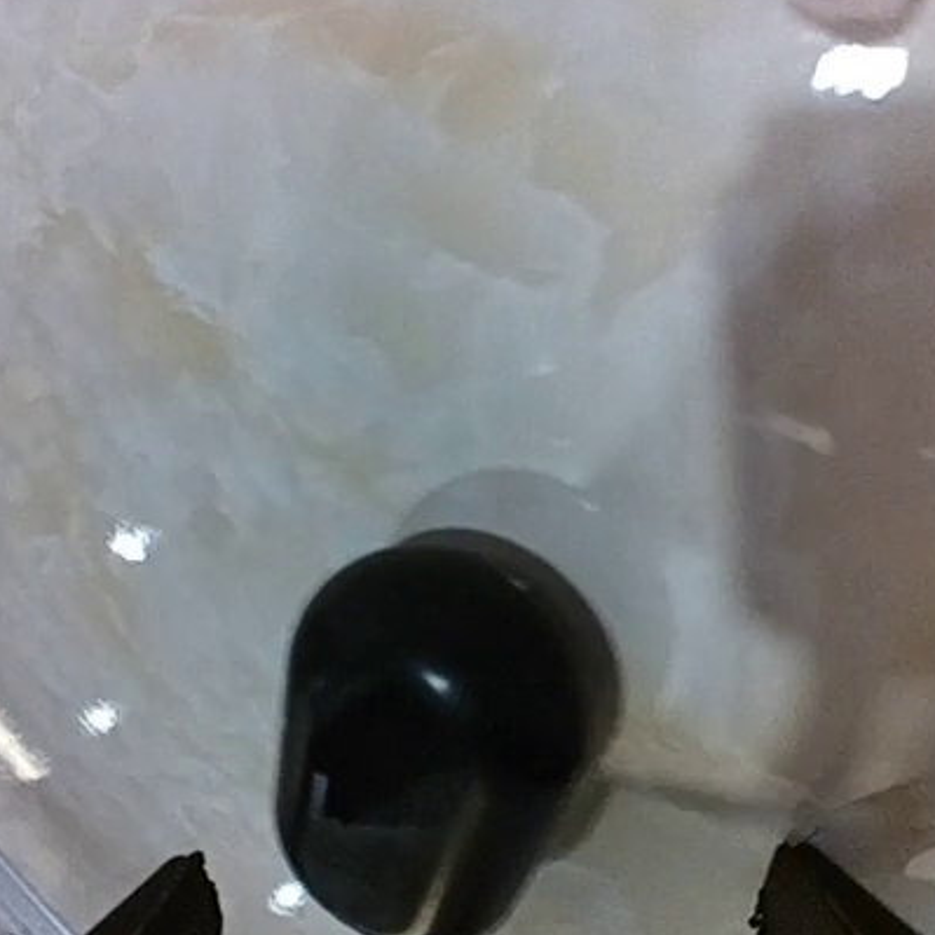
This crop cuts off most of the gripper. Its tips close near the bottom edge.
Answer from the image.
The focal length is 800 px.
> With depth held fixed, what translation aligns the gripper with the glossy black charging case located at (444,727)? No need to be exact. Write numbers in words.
left one centimetre; up three centimetres
